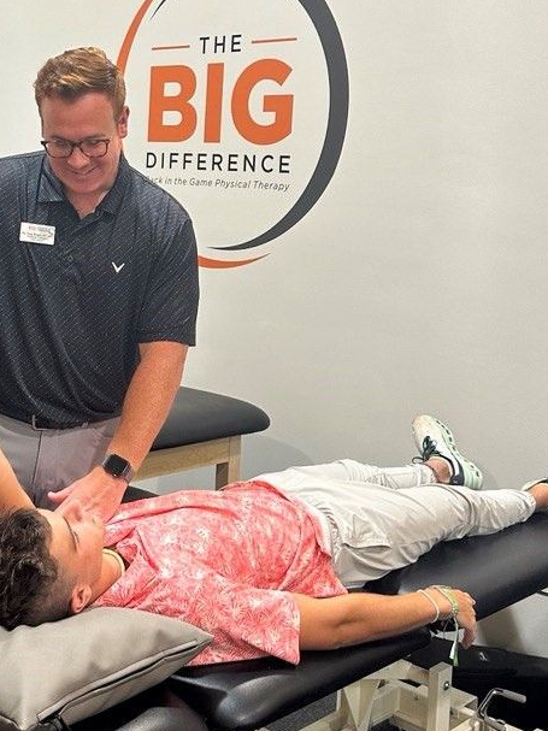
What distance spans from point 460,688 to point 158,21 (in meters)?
2.08

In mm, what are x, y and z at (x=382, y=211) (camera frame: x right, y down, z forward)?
(285, -409, 2780)

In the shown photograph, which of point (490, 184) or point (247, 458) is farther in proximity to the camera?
point (247, 458)

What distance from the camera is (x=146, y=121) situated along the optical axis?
10.8 ft

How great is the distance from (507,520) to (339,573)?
0.46 metres

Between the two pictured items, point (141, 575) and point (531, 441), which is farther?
point (531, 441)

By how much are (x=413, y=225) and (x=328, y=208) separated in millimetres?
271

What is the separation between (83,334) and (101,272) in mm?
108

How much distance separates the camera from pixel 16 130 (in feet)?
12.0

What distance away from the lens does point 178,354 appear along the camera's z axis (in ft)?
5.96

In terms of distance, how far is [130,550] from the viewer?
5.41 feet

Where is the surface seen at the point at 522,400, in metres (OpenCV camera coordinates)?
(0.59, 0.08, 2.60)

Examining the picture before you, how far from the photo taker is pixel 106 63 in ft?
5.42

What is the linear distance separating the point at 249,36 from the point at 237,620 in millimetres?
1943

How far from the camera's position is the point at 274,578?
5.94 ft

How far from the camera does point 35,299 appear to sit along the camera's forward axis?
5.72 ft

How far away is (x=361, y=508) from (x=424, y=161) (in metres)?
1.08

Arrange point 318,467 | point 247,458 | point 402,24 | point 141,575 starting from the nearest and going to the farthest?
point 141,575 → point 318,467 → point 402,24 → point 247,458

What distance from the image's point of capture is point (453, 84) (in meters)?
2.61

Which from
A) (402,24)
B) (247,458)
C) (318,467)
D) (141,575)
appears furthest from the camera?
(247,458)

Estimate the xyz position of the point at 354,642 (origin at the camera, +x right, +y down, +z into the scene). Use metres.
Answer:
(0.12, 0.41, 1.64)

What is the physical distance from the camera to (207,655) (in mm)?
1539

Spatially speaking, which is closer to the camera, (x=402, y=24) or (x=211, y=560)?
(x=211, y=560)
